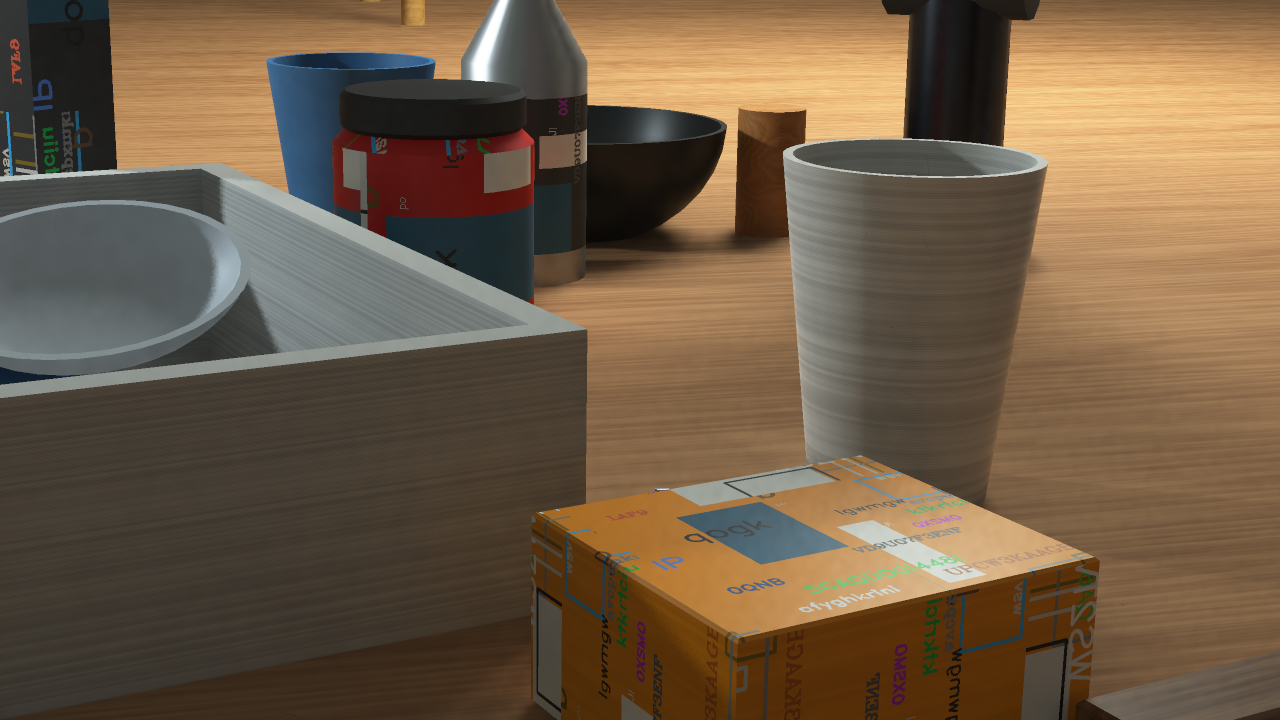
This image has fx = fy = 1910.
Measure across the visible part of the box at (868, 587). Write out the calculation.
Real size ≈ 12.6 cm
Edges: (531, 587), (1097, 587)
Size in the image = 1097 - 531 = 566 px
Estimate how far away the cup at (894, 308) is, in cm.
56.4
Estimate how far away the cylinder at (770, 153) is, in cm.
99.1
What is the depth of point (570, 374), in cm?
48.6
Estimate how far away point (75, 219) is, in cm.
57.7
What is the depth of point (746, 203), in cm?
100.5
